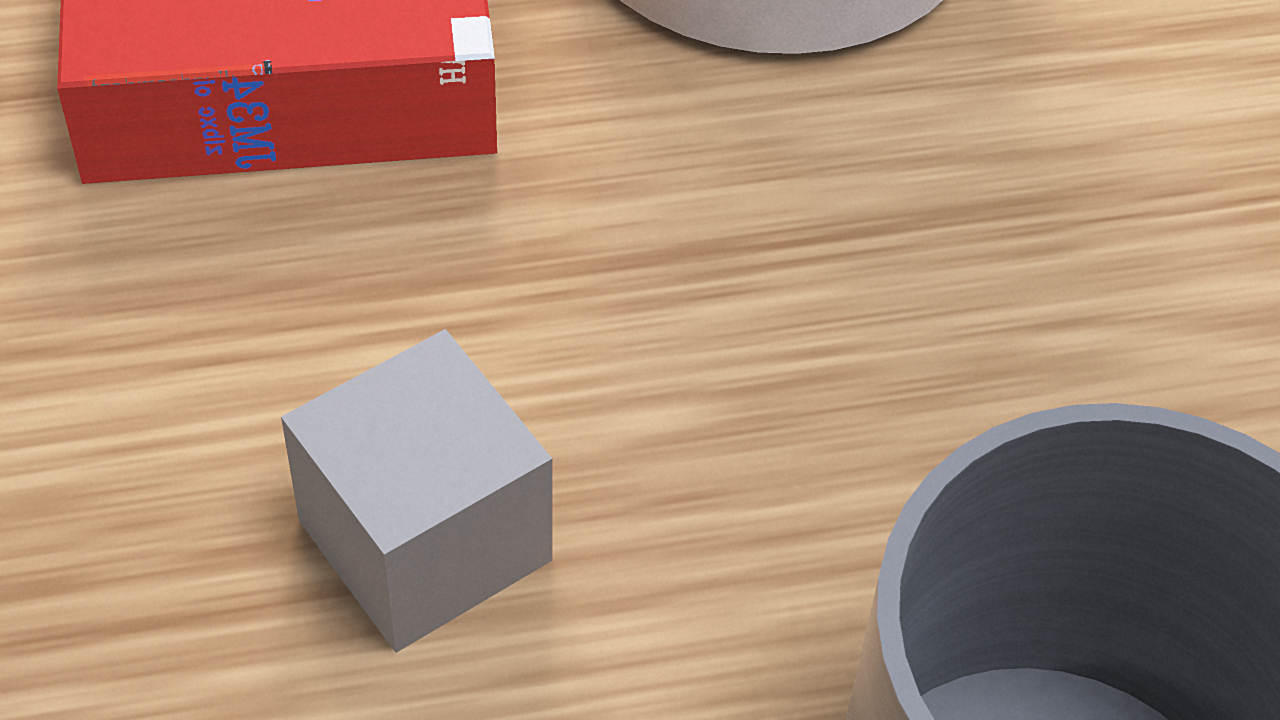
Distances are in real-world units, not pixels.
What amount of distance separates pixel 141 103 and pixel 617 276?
3.83 inches

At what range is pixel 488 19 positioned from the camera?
432 millimetres

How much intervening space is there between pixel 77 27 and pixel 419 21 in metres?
0.066

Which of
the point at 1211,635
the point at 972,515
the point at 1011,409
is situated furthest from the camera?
the point at 1011,409

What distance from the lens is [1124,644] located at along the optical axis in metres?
0.366

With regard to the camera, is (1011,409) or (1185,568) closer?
(1185,568)

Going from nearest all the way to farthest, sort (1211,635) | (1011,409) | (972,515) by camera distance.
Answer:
(972,515), (1211,635), (1011,409)

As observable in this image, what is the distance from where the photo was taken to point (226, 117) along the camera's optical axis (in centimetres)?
43.0

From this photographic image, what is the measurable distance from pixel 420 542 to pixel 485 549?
18 millimetres

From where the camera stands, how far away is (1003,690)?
376mm

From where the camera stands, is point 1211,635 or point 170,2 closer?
point 1211,635

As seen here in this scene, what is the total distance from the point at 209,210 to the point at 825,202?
123 mm

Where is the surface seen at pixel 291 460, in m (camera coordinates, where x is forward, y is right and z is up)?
(0.378, -0.060, -0.017)

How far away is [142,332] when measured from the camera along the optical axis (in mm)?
420

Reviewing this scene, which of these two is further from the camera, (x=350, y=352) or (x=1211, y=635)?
(x=350, y=352)

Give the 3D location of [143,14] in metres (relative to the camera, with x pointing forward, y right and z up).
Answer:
(0.429, -0.096, 0.067)

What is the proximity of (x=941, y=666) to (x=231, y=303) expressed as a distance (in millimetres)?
153

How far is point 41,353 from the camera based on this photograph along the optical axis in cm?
41.6

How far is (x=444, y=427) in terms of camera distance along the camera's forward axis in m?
0.370

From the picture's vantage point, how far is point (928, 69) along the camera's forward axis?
467 mm

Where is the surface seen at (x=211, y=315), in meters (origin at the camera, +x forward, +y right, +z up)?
(0.423, -0.082, 0.009)

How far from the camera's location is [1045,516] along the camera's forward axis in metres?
0.339

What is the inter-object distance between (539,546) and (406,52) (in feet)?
0.339
